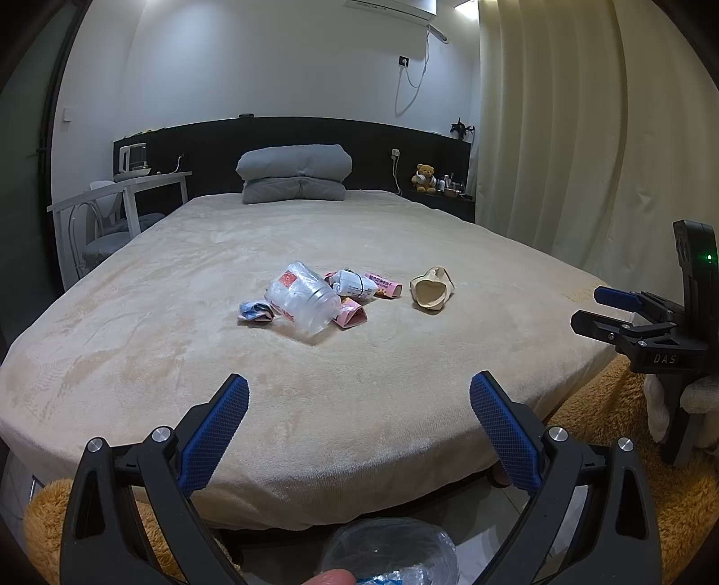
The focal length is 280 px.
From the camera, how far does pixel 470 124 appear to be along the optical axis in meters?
2.131

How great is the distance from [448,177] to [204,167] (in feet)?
6.554

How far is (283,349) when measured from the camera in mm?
313

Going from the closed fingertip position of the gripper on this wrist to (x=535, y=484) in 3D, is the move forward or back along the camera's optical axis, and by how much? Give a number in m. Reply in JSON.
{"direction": "back", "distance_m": 0.076}

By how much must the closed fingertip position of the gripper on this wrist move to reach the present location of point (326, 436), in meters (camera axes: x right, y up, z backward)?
(-0.032, -0.093, -0.107)

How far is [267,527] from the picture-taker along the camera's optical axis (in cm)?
22.8

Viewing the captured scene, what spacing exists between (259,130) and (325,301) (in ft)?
6.268

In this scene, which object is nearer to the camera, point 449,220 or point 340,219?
point 340,219

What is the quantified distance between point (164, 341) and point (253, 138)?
1901 millimetres

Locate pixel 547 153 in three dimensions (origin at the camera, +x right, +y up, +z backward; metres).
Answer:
(1.244, 0.980, -1.351)

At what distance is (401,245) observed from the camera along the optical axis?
28.55 inches

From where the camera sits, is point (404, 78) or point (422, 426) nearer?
point (422, 426)

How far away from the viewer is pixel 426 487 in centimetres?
30.2

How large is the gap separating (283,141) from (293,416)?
2010 mm

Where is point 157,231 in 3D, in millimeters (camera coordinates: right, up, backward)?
(-749, 252, -797)

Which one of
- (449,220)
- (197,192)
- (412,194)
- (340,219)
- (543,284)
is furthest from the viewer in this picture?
(412,194)

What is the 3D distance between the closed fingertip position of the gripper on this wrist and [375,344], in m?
0.205

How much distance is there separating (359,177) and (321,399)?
6.750 ft

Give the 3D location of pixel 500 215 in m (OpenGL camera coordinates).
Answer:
(1.082, 0.662, -1.896)

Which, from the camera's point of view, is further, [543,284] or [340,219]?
[340,219]

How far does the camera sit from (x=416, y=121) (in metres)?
2.002

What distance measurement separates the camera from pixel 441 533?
1.163ft

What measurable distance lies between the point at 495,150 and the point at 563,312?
188.3 cm

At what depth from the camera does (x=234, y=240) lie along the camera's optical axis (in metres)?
0.678

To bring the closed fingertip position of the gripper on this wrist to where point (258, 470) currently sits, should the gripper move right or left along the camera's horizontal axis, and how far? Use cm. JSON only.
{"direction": "left", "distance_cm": 9.1}

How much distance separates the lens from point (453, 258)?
66.0cm

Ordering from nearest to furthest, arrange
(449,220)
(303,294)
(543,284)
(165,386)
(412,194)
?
(165,386)
(303,294)
(543,284)
(449,220)
(412,194)
